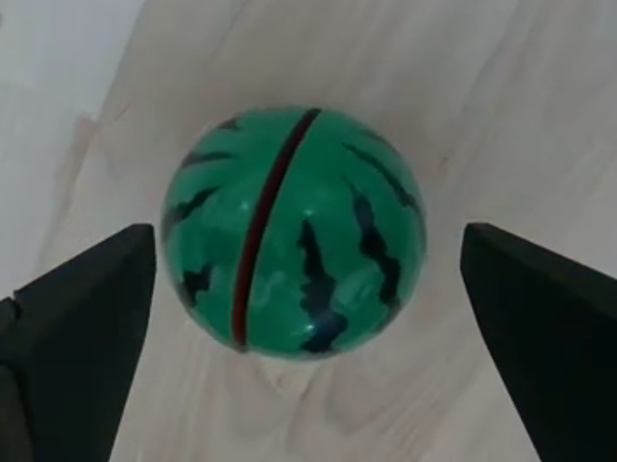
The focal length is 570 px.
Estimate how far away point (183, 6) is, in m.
0.161
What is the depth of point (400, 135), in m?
0.168
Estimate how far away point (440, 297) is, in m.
0.180
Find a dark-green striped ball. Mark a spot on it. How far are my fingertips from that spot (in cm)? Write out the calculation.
Where the fingertips would meet: at (314, 253), depth ≈ 11.0 cm
Dark-green striped ball: at (293, 255), depth ≈ 11.3 cm
Ahead = object depth - fingertip depth = 11.3 - 11.0 = 0.3 cm
Right of the fingertips ≈ -0.4 cm
Down from the fingertips ≈ 0.1 cm
Distance = √(ahead² + right² + down²) = √(0.3² + (-0.4)² + 0.1²) = 0.5 cm
